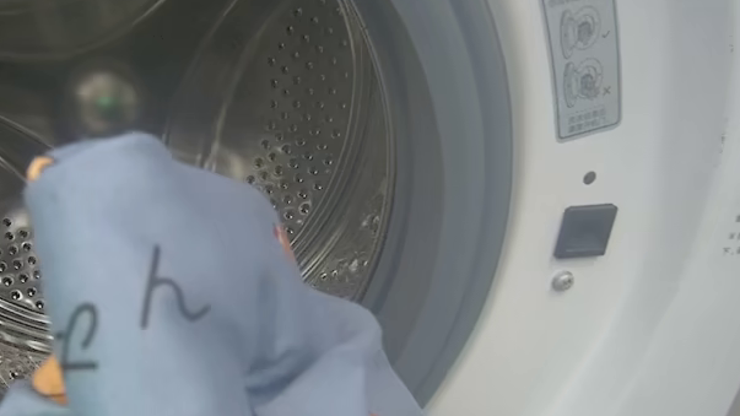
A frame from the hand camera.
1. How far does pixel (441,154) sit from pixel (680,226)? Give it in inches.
around 3.9 inches
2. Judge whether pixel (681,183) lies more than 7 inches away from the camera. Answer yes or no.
yes
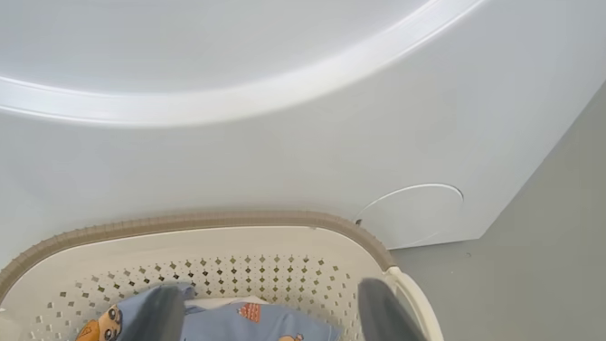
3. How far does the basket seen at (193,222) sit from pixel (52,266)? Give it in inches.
around 4.1 inches
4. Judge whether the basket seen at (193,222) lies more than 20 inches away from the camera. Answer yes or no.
no
